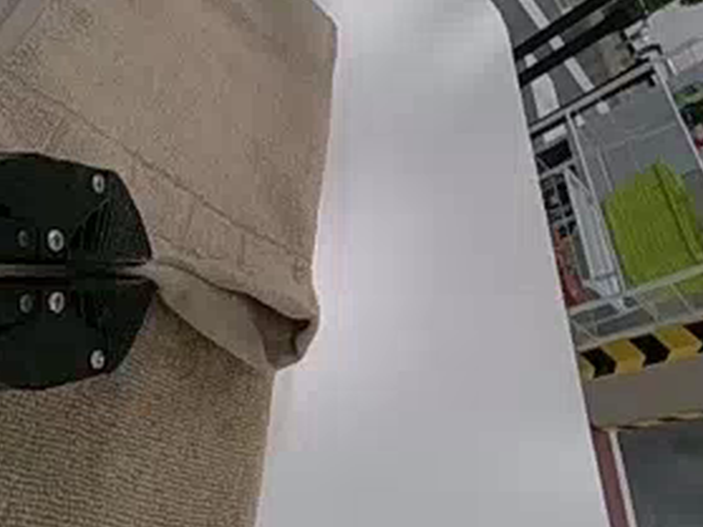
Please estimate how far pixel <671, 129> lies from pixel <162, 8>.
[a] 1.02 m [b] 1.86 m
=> b
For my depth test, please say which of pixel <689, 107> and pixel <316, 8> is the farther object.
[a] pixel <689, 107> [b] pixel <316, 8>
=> a
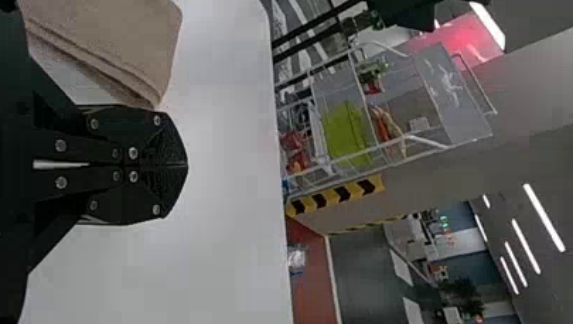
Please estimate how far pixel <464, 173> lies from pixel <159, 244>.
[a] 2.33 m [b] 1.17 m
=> a
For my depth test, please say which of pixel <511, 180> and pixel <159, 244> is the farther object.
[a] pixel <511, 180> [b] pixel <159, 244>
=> a
